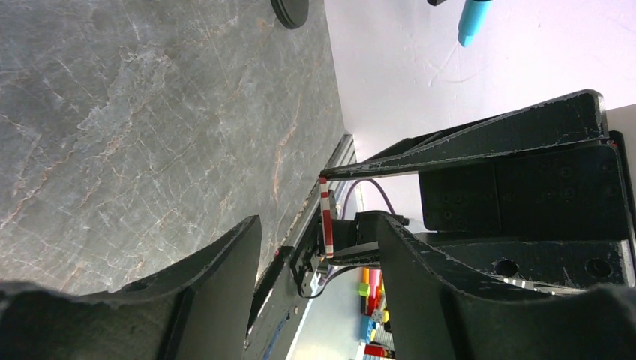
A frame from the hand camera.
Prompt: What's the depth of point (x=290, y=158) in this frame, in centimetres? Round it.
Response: 48 centimetres.

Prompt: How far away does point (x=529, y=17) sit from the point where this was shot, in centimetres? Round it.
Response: 55 centimetres.

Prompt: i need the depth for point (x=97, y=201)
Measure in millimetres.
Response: 212 millimetres.

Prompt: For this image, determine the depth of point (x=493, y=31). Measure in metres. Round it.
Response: 0.58 metres.

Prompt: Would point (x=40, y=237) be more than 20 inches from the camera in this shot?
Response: No.

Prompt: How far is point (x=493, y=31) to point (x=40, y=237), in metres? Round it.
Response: 0.68 metres.

